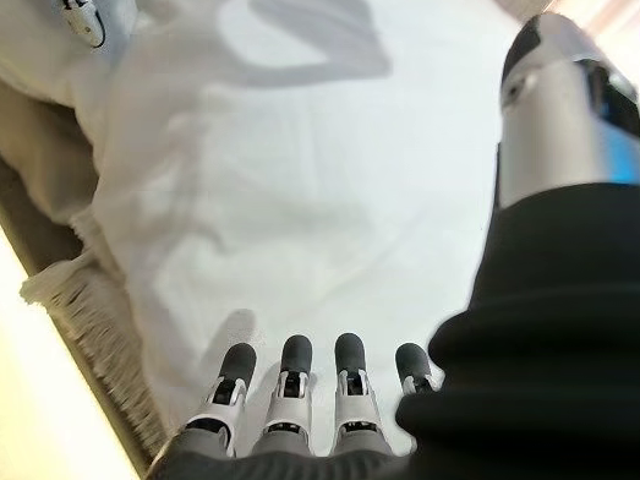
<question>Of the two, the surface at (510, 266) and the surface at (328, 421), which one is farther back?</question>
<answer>surface at (328, 421)</answer>
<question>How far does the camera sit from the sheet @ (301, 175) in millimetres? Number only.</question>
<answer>232</answer>
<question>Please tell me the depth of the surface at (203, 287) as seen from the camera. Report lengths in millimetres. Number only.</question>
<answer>262</answer>
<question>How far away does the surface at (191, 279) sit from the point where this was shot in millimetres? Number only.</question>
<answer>263</answer>
